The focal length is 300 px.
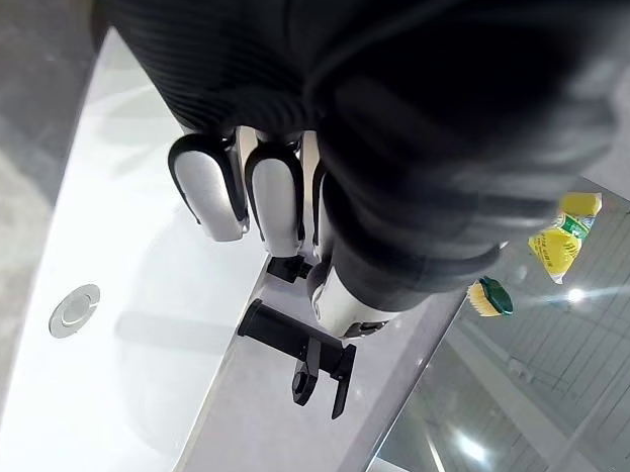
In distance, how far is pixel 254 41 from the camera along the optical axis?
6.4cm

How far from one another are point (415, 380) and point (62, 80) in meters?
0.585

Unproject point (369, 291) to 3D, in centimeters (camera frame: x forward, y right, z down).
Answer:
(7.9, 1.4, 1.5)

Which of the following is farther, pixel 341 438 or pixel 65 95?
pixel 341 438

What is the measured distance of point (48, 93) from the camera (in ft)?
0.501

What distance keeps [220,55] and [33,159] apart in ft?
0.521

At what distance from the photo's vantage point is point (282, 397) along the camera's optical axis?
0.530 metres

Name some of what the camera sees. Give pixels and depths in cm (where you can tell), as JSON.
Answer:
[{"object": "black tap", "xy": [300, 351], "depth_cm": 48.5}, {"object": "sink drain", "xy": [74, 309]}]

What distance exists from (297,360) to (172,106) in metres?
0.499

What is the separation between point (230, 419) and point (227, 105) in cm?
59.5

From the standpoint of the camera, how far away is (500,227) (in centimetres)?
6.0

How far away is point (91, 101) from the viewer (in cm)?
17.7

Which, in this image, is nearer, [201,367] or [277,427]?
[201,367]

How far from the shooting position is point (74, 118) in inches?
6.73

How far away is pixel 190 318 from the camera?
1.195ft

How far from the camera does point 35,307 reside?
0.200 meters

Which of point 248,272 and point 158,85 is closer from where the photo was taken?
point 158,85

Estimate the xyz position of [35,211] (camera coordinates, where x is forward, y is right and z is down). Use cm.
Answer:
(18.1, -16.1, -1.4)
